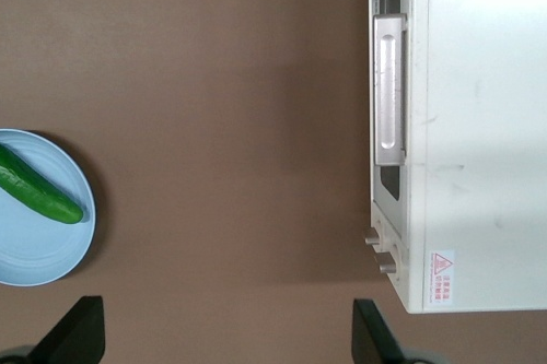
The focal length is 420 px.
1. Suppose two grippers wait at opposite side edges of the image. Which one, right or left, has the shorter reach to the handle?
Right
2. Should the robot plan a wider path for the plate at (x=13, y=246) than for the handle?
Yes
